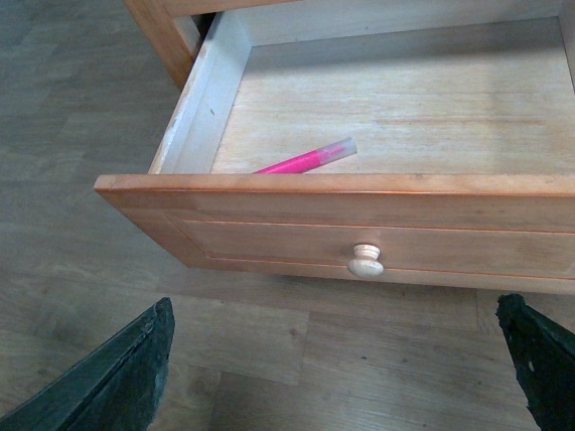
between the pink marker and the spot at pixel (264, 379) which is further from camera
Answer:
The spot at pixel (264, 379)
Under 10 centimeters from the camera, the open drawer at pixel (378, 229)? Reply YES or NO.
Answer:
NO
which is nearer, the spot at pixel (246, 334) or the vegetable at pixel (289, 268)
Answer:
Vegetable not visible
